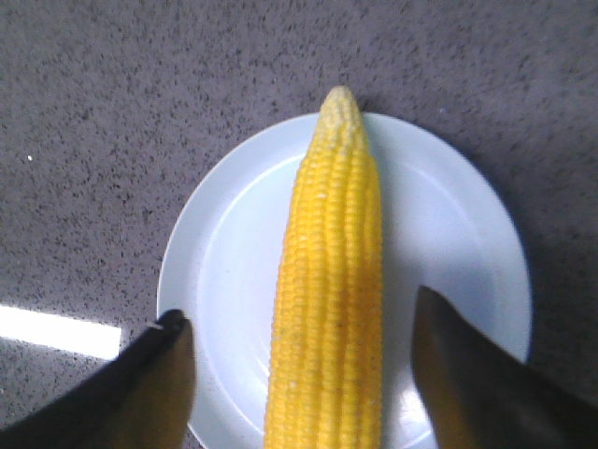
Please determine the vector pointing from the gripper's fingertips to the corn, with components in inches along the camera axes (x right, y down, z forward).
Answer:
(0.3, 1.4, 2.5)
